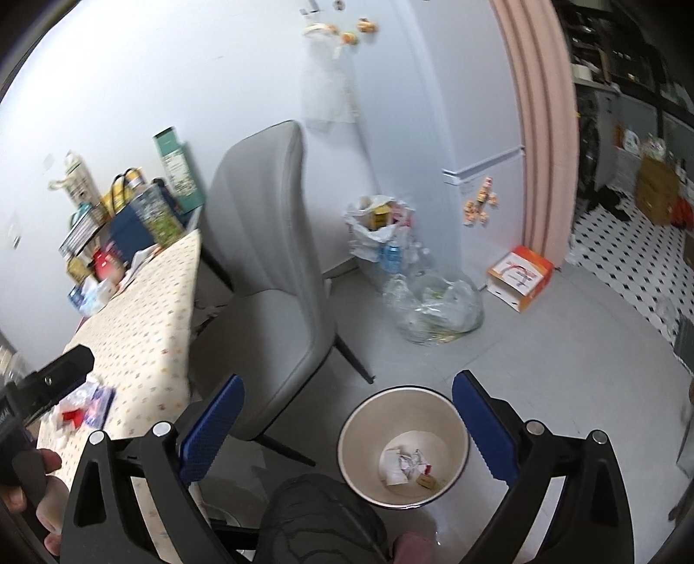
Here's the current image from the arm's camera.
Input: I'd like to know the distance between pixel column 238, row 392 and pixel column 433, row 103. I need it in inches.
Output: 31.8 in
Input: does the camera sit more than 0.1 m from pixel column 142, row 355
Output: yes
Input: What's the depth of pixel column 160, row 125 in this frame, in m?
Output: 0.686 m
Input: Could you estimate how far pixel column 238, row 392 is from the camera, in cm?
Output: 10.2 cm
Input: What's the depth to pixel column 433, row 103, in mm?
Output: 575 mm
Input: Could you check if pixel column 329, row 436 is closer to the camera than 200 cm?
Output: yes
